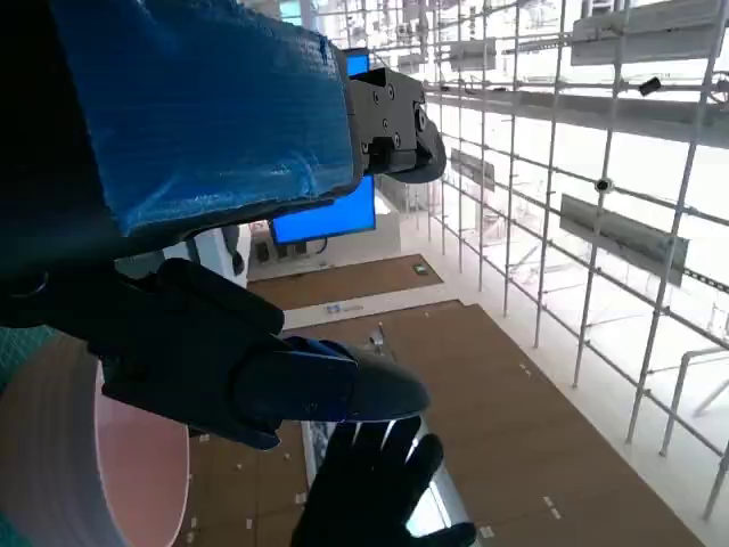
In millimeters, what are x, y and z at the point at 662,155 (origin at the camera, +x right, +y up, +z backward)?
(1637, 661, -2418)

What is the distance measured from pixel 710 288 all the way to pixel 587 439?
3.351 feet

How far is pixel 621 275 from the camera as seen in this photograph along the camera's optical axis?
2.856 meters

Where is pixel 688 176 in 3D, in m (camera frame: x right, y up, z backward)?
(1.650, 0.509, -2.240)

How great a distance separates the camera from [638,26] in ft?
7.569

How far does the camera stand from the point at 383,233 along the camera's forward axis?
15.637 feet

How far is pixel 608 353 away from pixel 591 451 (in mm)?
835

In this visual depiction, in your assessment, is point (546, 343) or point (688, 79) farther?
point (546, 343)

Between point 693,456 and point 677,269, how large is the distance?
0.985 meters

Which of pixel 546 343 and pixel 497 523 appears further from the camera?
pixel 546 343

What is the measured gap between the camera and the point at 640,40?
231.9cm

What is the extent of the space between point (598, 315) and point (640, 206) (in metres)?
0.809

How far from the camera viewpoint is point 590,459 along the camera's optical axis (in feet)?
7.573

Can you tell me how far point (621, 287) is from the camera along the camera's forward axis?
284.7 cm

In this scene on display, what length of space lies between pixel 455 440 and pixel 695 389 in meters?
1.351

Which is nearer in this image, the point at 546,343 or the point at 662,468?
the point at 662,468

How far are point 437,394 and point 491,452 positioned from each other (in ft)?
1.739

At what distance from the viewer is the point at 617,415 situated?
8.534 ft

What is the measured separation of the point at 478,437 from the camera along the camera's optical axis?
8.220 feet

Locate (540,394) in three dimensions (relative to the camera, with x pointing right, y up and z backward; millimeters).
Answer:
(1094, -729, -2742)

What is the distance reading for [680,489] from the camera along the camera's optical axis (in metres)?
2.169
